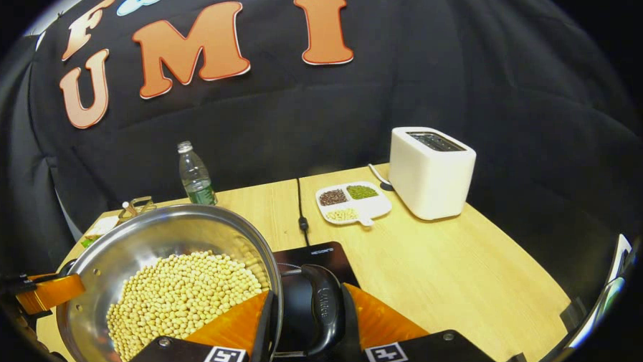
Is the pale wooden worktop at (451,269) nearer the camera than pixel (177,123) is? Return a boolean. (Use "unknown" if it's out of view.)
True
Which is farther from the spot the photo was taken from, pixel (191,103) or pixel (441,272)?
Pixel (191,103).
